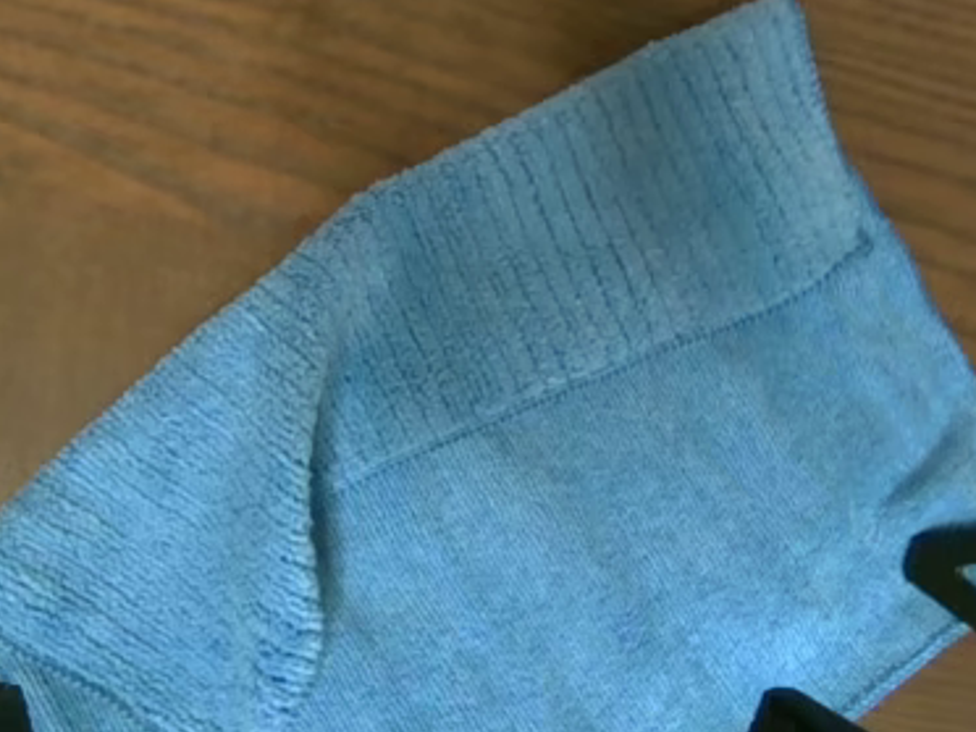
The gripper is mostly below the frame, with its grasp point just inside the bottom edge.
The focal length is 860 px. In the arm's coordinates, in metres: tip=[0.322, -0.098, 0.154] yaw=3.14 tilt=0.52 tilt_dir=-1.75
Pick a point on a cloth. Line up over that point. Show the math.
Cloth: at (402, 594)
Going straight down, the gripper lands at: (324, 570)
Error right in the image: about 0.023 m
Error up in the image: about -0.007 m
Image right, in the arm's axes = (cos(yaw), sin(yaw)) = (cos(3.14), sin(3.14)) = (-1.000, 0.002)
Image up, in the arm's axes = (-sin(yaw), cos(yaw)) = (-0.002, -1.000)
Move = error right * image right + error up * image up = 0.023 * (-1.000, 0.002) + (-0.007) * (-0.002, -1.000) = (-0.023, 0.007) m
Goal = tip + move = (0.322, -0.098) + (-0.023, 0.007) = (0.299, -0.091) m
Length of the move = sqrt((-0.023)^2 + 0.007^2) = 0.024 m
Lined up before the move (within 0.02 m)? 0.024 >= 0.02, so no
